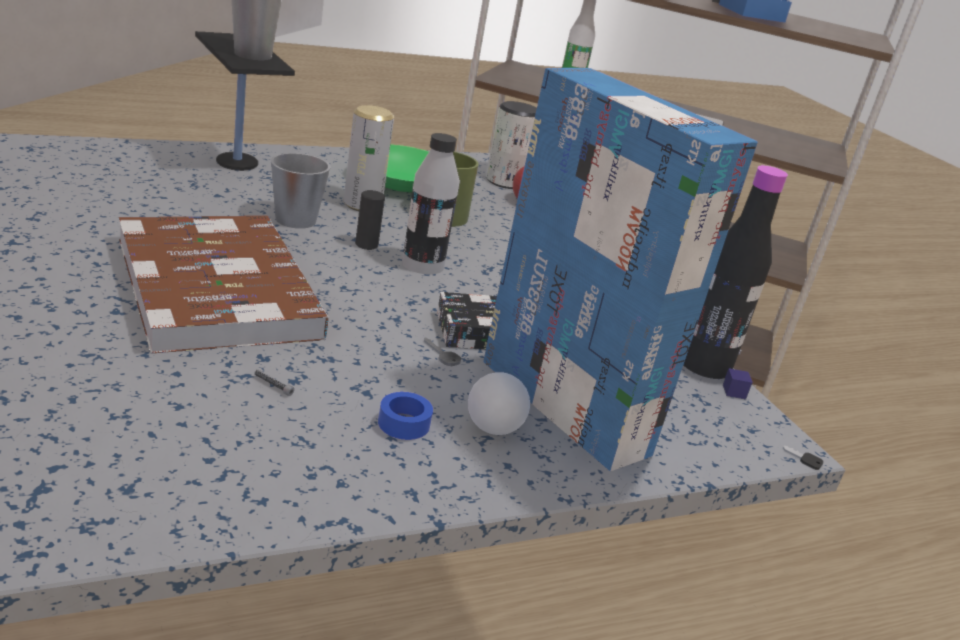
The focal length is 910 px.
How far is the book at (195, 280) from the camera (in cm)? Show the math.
Physical size ≈ 17.2 cm
Opposite edges: (132, 285), (301, 272)
Size in the image = √((301 − 132)² + (285 − 272)²) = 169 px
Distance from the camera = focal length × physical size / size in the image = 910 × 17.2 / 169 = 92.6 cm
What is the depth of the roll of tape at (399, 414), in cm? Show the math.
Physical size ≈ 4.6 cm
Opposite edges: (379, 411), (430, 419)
Size in the image = √((430 − 379)² + (419 − 411)²) = 52 px
Distance from the camera = focal length × physical size / size in the image = 910 × 4.6 / 52 = 80.5 cm
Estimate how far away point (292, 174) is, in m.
1.098
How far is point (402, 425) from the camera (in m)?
0.791
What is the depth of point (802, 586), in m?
1.937
